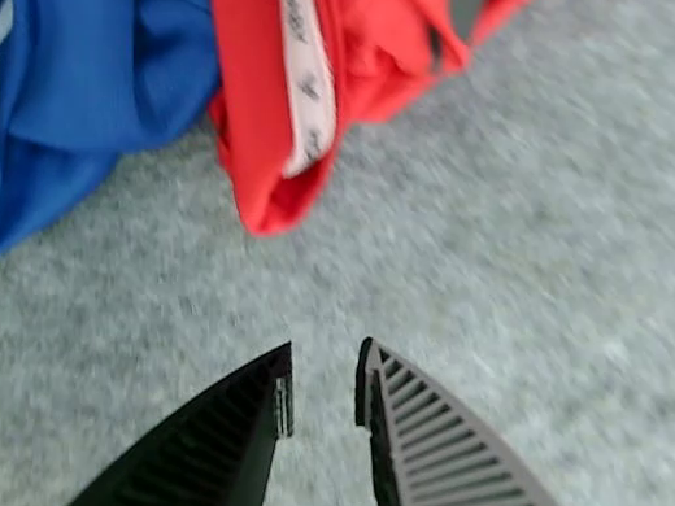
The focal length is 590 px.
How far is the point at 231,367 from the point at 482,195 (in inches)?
3.41

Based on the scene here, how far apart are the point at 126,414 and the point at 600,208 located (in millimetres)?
148

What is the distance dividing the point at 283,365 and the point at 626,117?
0.373 feet

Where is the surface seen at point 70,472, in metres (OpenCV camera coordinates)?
(-0.081, 0.067, 0.175)

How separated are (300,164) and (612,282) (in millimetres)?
97

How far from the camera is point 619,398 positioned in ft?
0.584

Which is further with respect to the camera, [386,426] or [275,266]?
[275,266]

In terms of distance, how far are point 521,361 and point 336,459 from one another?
6.2 centimetres

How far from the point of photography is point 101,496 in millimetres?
82

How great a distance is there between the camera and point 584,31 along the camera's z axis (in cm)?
16.2

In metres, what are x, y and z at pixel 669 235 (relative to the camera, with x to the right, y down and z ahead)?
(0.092, -0.005, 0.168)

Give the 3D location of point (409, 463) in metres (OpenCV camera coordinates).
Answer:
(0.011, 0.033, 0.091)

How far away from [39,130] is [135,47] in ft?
0.104

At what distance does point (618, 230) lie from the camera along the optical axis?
0.167 metres

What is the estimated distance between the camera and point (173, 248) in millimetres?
166

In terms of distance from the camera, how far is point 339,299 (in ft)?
0.551

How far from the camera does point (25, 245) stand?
166 millimetres

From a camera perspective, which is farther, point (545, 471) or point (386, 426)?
point (545, 471)

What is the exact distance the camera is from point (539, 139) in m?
0.163

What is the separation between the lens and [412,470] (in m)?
0.090
